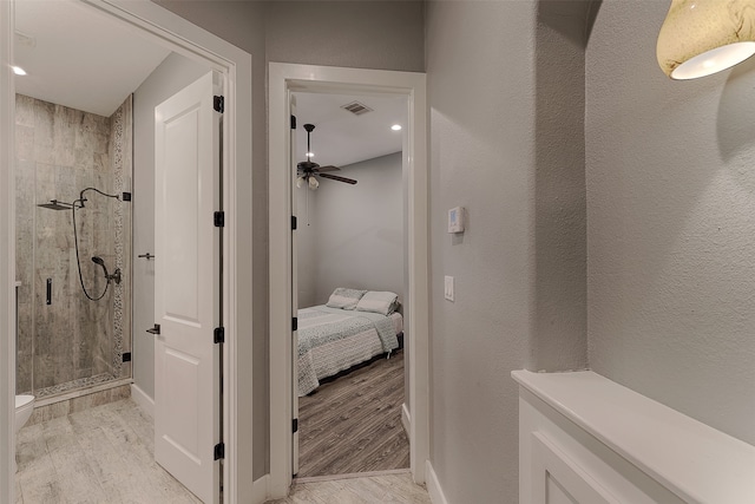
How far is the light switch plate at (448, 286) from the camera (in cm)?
153.1
